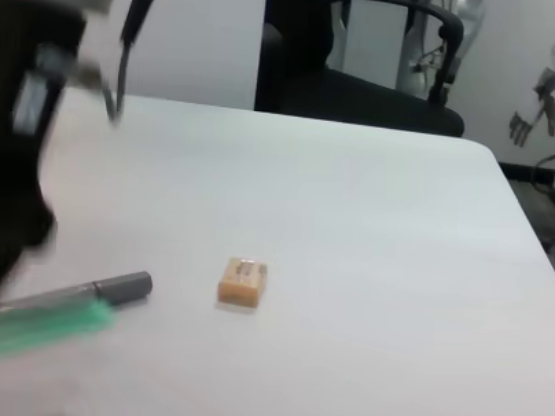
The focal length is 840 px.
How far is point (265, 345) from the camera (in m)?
0.425
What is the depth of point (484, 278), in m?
0.522
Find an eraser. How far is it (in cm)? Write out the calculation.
Position in the image: (243, 282)
Edge pixels: (223, 278), (264, 286)
Span in pixels = sqrt((264 - 223)^2 + (286 - 278)^2) = 42 px
Physical span ≈ 2.3 cm
Distance = focal length * physical span / span in pixels = 840 * 2.3 / 42 = 46.0 cm
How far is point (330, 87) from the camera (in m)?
2.010
